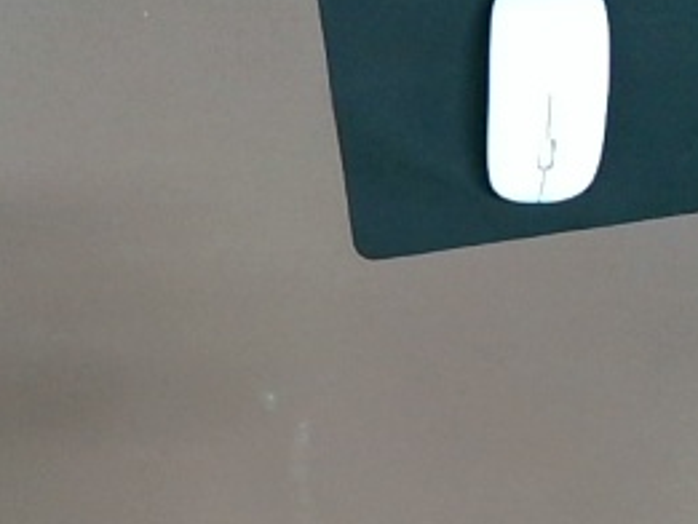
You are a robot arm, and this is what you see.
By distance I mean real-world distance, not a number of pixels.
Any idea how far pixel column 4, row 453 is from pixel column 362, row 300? 8.5 inches.
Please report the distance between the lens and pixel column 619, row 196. 21.7 inches.
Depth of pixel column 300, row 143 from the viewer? 21.0 inches.
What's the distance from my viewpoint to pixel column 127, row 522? 22.7 inches.
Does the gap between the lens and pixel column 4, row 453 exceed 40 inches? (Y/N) N.
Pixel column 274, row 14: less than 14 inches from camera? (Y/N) N.
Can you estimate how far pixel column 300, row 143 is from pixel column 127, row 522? 9.3 inches.
